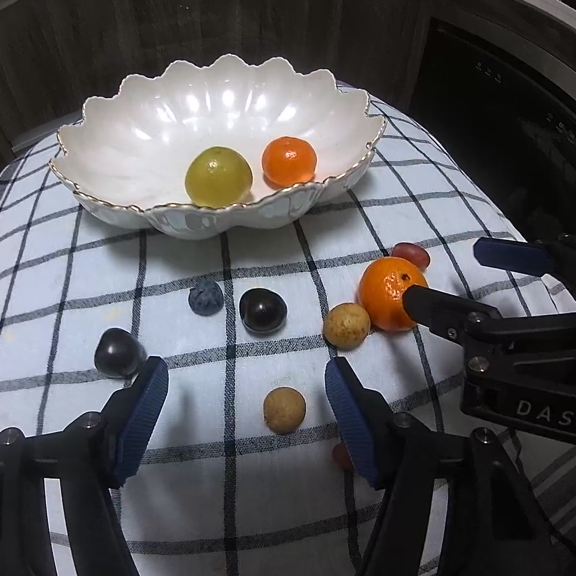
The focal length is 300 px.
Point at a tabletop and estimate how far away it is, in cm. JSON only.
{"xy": [21, 305], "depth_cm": 18.7}
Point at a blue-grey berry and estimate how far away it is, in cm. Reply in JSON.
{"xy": [205, 297], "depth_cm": 17.9}
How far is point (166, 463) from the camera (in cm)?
13.4
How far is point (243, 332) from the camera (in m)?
0.178
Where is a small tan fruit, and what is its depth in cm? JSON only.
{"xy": [284, 409], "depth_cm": 13.5}
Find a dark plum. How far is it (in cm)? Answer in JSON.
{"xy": [119, 352], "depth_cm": 15.3}
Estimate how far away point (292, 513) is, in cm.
11.9
